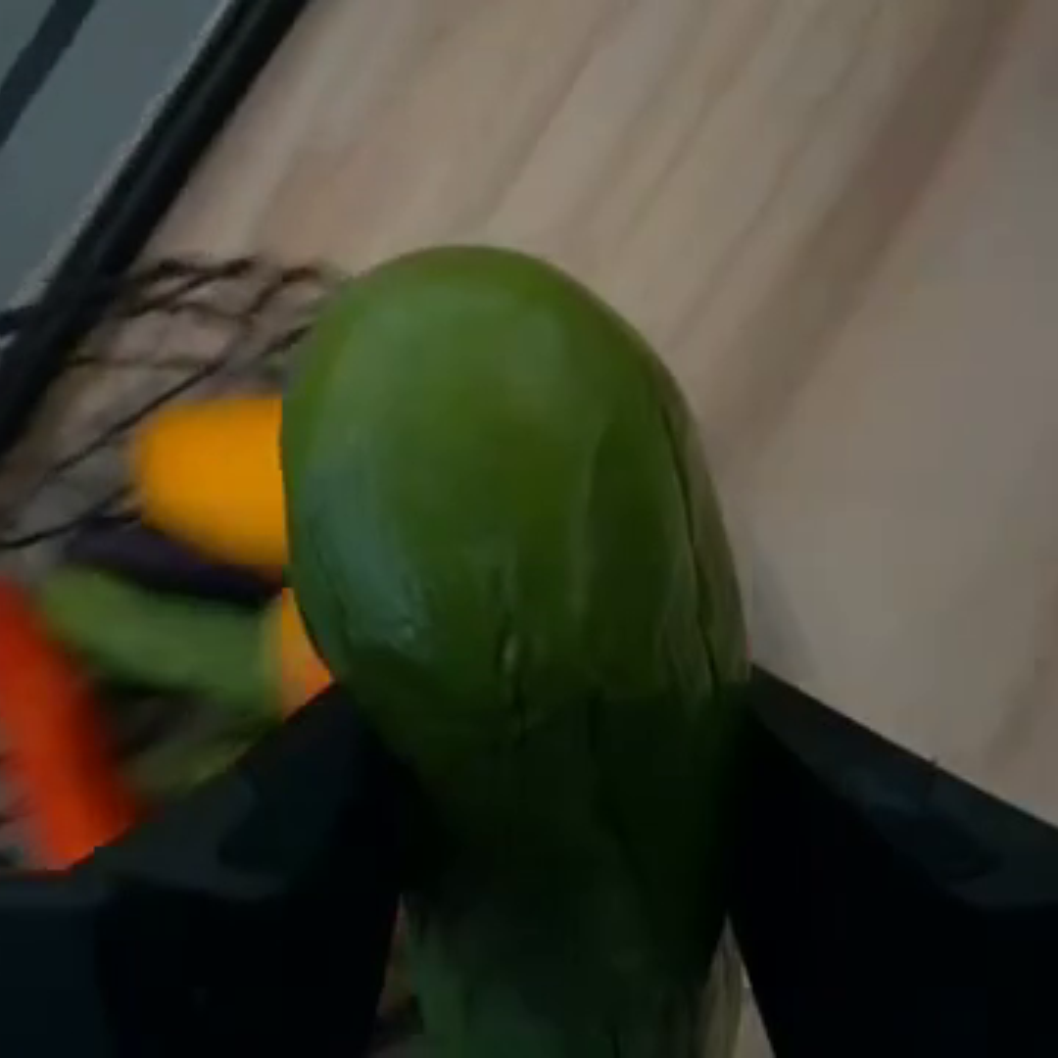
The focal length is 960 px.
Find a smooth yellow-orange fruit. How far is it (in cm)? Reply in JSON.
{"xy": [207, 454], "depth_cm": 31.5}
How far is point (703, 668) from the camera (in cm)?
8.3
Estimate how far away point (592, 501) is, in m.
0.075
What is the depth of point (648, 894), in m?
0.085
